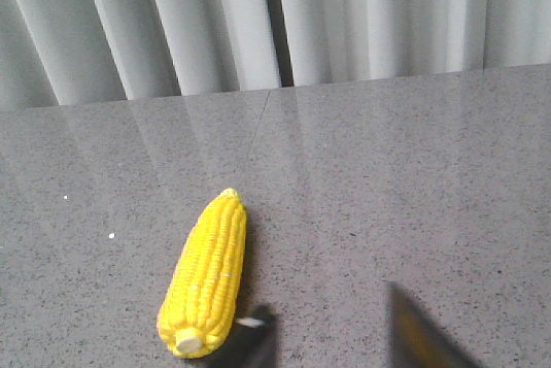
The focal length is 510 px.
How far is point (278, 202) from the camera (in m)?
0.501
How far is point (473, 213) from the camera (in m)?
0.452
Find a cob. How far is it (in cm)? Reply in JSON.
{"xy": [196, 315], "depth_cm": 33.1}
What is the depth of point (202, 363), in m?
0.350
